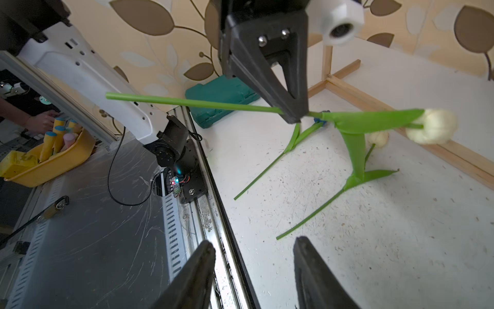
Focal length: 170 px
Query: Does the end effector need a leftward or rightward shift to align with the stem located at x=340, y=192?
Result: Right.
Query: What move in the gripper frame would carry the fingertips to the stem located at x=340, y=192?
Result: 18.0 cm to the right, 14.0 cm down and 22.0 cm forward.
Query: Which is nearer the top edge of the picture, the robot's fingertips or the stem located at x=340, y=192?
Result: The stem located at x=340, y=192.
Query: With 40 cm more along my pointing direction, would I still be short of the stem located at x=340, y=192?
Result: No.
